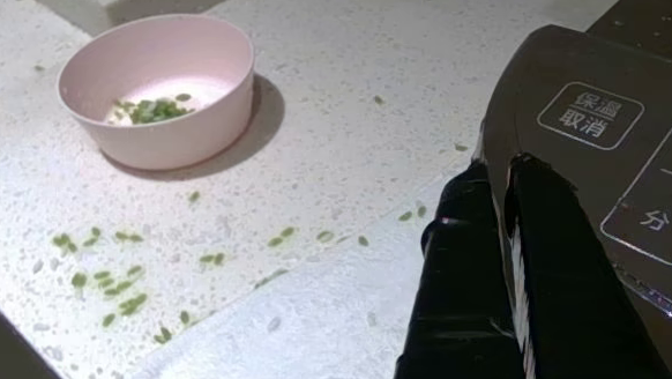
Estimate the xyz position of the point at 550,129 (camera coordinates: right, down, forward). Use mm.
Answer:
(53, -15, 179)

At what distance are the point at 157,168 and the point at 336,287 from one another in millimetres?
151

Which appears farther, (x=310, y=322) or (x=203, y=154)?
(x=203, y=154)

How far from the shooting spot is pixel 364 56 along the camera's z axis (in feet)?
1.789

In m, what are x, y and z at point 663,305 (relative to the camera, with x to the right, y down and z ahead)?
(0.064, 0.023, 0.137)

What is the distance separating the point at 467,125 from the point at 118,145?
0.689 feet

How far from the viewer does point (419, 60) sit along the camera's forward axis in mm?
535

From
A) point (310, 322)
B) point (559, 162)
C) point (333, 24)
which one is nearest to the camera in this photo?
point (559, 162)

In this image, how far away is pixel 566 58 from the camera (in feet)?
0.639

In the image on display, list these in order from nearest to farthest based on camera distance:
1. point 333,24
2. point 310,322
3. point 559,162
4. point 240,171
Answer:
point 559,162 < point 310,322 < point 240,171 < point 333,24

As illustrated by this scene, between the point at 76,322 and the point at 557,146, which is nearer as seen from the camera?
the point at 557,146

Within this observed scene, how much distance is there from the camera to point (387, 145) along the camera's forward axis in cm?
47.0

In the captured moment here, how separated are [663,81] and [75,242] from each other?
353 mm

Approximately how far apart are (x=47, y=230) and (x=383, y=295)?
8.02 inches

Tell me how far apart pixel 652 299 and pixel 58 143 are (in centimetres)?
44.5

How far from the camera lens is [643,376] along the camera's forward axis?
0.257ft

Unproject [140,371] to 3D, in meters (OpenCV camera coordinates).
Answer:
(-0.090, 0.086, 0.367)

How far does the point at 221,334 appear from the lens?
0.376 m

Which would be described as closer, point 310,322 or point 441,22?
point 310,322

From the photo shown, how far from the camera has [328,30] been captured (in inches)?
22.71

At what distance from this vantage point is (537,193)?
117mm

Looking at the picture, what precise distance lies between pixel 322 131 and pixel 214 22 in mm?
105

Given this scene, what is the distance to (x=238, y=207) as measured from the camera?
1.467 feet
